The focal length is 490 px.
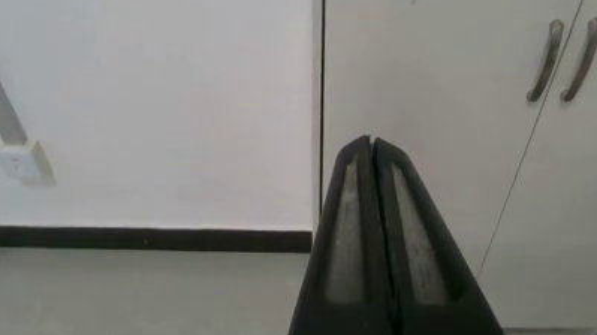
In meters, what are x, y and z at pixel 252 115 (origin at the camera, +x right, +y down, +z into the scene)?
(-0.093, -0.103, 1.000)

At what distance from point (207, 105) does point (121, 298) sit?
1.729 feet

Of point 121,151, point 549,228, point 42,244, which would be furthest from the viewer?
point 42,244

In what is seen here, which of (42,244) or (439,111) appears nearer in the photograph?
(439,111)

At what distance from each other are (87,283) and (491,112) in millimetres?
1023

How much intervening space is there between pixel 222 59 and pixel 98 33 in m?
0.22

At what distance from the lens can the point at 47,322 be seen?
1145mm

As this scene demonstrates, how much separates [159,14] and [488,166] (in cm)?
60.6

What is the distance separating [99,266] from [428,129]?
949 millimetres

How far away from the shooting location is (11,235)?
126.1cm

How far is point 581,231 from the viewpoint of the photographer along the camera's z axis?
2.457ft

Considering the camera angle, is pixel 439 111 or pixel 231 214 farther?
pixel 231 214

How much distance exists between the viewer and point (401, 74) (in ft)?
1.87

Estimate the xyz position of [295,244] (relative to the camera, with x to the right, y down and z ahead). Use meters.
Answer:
(-0.007, 0.193, 1.232)

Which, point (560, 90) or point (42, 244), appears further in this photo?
point (42, 244)

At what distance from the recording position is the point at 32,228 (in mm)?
1241

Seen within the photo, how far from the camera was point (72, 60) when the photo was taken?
37.10 inches

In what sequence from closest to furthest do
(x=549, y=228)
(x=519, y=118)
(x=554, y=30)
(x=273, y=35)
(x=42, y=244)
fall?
(x=554, y=30) < (x=519, y=118) < (x=549, y=228) < (x=273, y=35) < (x=42, y=244)

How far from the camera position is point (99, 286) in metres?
1.21

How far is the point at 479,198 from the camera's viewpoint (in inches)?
27.81

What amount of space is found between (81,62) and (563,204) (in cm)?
87.0

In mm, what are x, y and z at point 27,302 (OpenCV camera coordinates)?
(-631, 317, 1181)

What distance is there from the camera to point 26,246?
4.206ft
